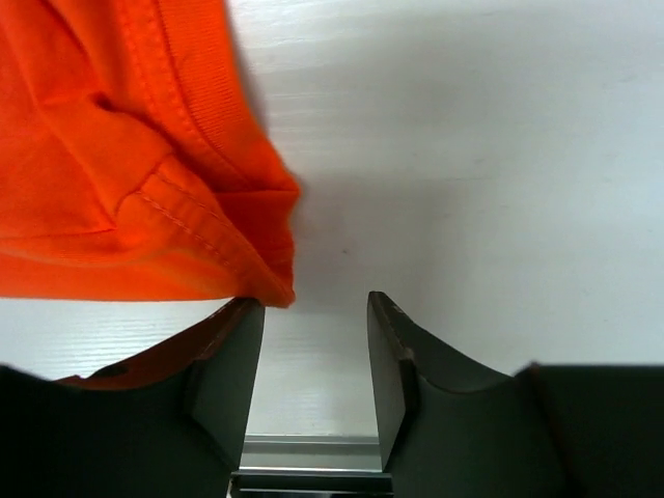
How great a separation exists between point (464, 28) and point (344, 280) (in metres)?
0.099

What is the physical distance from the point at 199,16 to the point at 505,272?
0.140 metres

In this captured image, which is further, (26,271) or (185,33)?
(26,271)

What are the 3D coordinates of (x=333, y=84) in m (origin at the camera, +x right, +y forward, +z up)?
(0.000, 0.124, 0.052)

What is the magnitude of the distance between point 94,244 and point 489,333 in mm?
167

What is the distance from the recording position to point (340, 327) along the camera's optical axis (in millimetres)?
186

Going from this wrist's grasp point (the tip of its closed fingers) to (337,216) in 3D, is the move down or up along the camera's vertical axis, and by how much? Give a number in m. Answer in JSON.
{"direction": "up", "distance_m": 0.031}

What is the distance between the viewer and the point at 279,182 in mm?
143

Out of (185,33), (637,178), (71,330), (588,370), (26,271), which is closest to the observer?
(588,370)

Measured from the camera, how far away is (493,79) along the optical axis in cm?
12.1

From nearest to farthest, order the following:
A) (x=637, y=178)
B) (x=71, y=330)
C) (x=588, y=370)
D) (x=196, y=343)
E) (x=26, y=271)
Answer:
1. (x=588, y=370)
2. (x=196, y=343)
3. (x=637, y=178)
4. (x=26, y=271)
5. (x=71, y=330)

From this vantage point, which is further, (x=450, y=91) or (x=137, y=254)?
(x=137, y=254)

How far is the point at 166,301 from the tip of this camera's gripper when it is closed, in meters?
0.066

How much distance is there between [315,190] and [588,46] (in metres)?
0.093

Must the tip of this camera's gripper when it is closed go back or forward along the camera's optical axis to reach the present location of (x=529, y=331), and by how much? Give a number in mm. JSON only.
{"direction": "forward", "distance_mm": 33}

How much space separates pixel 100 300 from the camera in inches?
6.75

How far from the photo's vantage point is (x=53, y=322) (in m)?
0.195

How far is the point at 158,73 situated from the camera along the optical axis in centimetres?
12.1

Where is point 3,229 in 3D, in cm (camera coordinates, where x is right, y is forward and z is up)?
(-11.8, 14.5, 0.9)

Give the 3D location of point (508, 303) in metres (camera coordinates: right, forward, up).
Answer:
(0.076, 0.173, -0.021)

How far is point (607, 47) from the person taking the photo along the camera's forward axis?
11.5 centimetres

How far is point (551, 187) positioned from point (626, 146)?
2.5 centimetres

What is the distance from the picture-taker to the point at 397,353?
9.0cm

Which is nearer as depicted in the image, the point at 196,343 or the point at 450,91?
the point at 196,343

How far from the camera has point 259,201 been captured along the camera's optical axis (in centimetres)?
14.4

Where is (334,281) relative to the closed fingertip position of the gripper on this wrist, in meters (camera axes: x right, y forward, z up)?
(0.007, 0.021, 0.005)

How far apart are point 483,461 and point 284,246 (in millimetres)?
114
